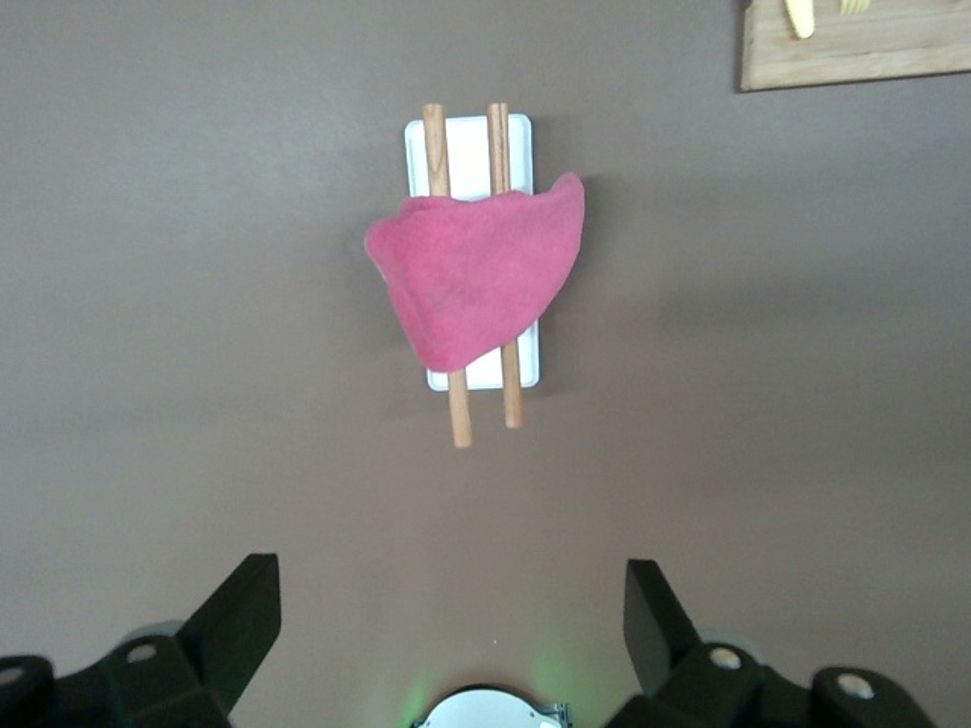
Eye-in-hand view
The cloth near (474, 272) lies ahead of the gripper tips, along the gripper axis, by 252 mm.
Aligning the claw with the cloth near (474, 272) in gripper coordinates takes 1 mm left and 108 mm up.
